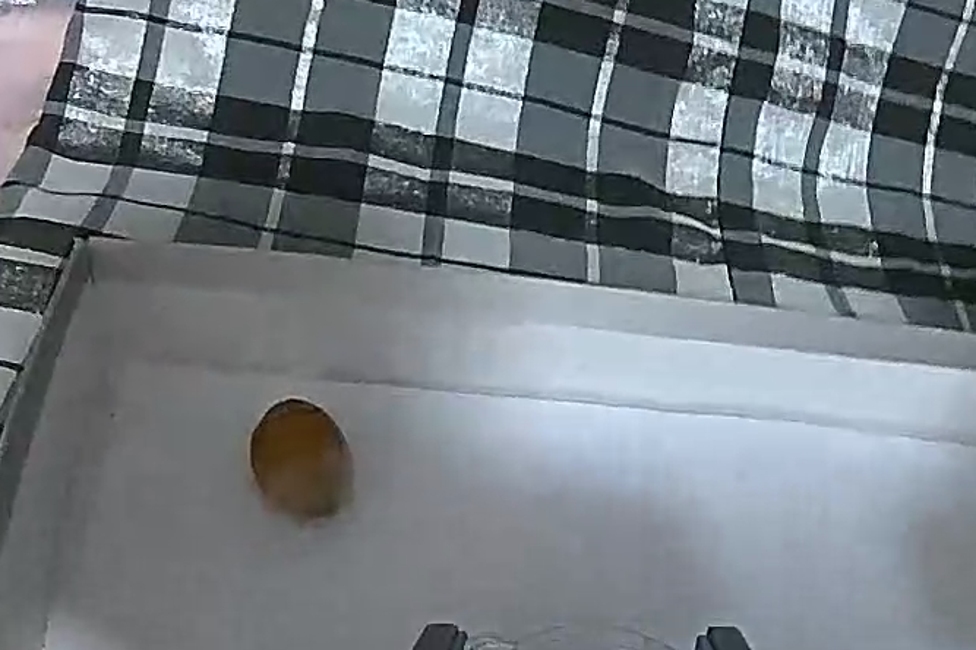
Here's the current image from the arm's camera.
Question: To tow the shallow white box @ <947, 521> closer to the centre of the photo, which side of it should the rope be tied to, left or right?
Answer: Left.

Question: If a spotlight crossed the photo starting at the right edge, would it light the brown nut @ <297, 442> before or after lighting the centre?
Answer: After.

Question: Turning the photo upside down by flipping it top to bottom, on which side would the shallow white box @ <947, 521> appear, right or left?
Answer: Right.

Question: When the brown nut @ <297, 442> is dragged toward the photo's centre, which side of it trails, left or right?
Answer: Left.

